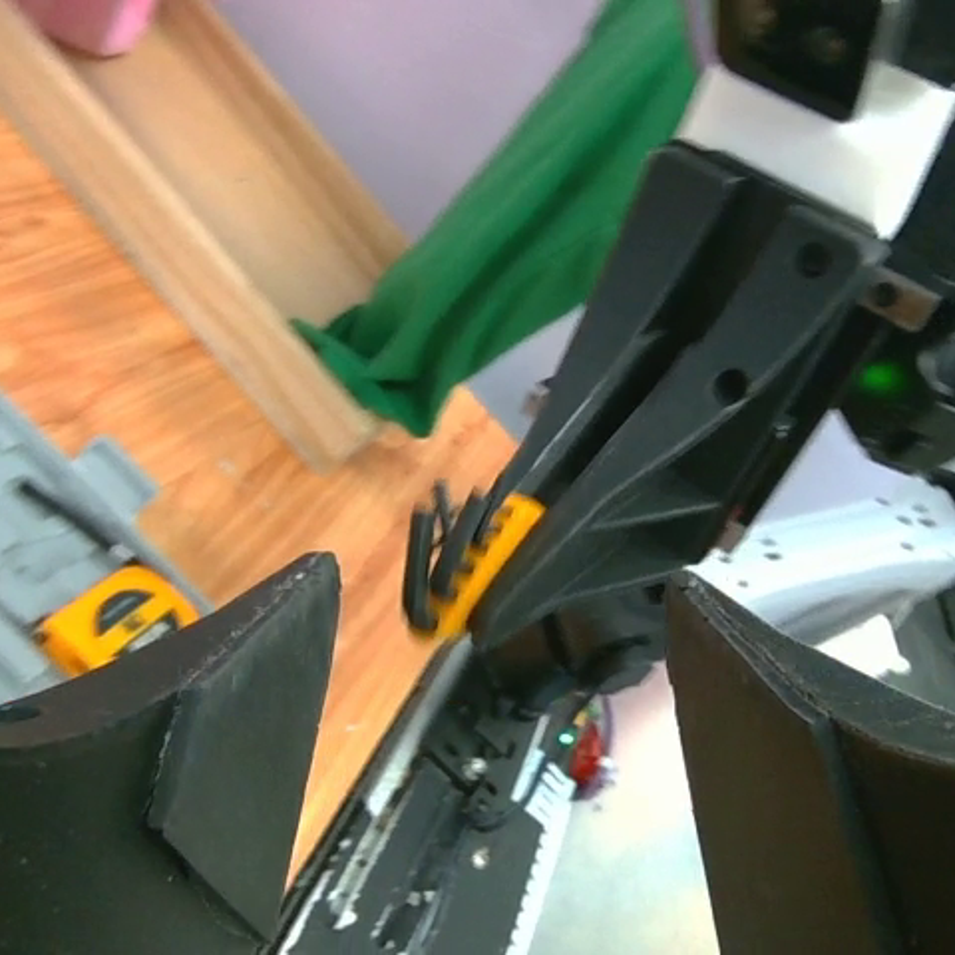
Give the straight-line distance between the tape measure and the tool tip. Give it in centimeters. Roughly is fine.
27 centimeters

